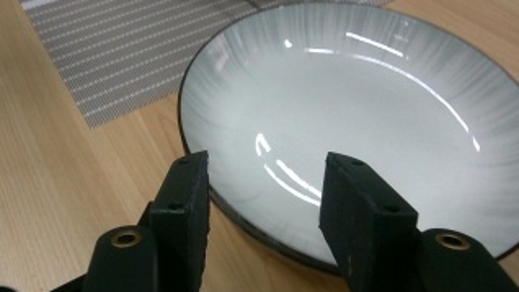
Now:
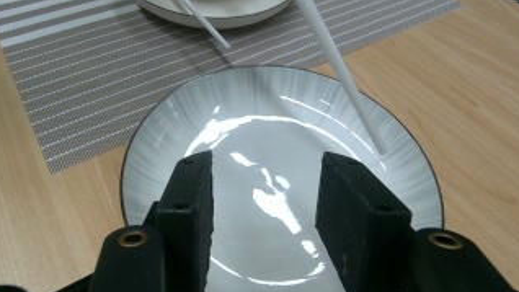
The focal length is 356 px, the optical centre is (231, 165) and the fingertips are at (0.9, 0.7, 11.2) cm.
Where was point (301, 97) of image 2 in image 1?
[358, 34]
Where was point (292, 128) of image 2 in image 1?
[352, 67]
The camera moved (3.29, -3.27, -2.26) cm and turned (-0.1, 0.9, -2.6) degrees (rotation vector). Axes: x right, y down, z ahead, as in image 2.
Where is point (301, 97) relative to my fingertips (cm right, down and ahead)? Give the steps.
In image 1: (358, 34)
Lens distortion: small
Without the rotation = (358, 34) rotated by (0.1, -0.9, 2.6) degrees = (358, 40)
Disparity in x = 358 - 301 = 57 px
Pixels from centre = 358 - 231 = 127 px
Depth = (focal length * move right - pixels from centre * move ahead) / disparity = (356 * 3.29 - 127 * (-2.26)) / 57 = (1171.24 - (-287.02)) / 57 = 1458.26 / 57 = 25.6 cm
Right of the camera = (x - centre x) * depth / focal length = (301 - 231) * 25.6 / 356 = 5.0 cm
Down from the camera = (y - centre y) * depth / focal length = (97 - 165) * 25.6 / 356 = -4.9 cm
From the fingertips = (right, down, depth) - fingertips = (5.0, -4.9, 25.6) - (0.9, 0.7, 11.2) = (4.1, -5.6, 14.4) cm
Between the fingers? no
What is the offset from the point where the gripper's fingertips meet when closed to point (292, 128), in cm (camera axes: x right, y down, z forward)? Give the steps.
In image 1: (352, 67)
Lens distortion: small
Without the rotation = (352, 67) rotated by (0.1, -0.9, 2.6) degrees = (350, 72)
Disparity in x = 350 - 292 = 58 px
Pixels from centre = 350 - 231 = 119 px
Depth = (focal length * move right - pixels from centre * move ahead) / disparity = (356 * 3.29 - 119 * (-2.26)) / 58 = (1171.24 - (-268.94)) / 58 = 1440.18 / 58 = 24.8 cm
Right of the camera = (x - centre x) * depth / focal length = (292 - 231) * 24.8 / 356 = 4.2 cm
Down from the camera = (y - centre y) * depth / focal length = (128 - 165) * 24.8 / 356 = -2.6 cm
From the fingertips = (right, down, depth) - fingertips = (4.2, -2.6, 24.8) - (0.9, 0.7, 11.2) = (3.3, -3.3, 13.6) cm
Between the fingers? no
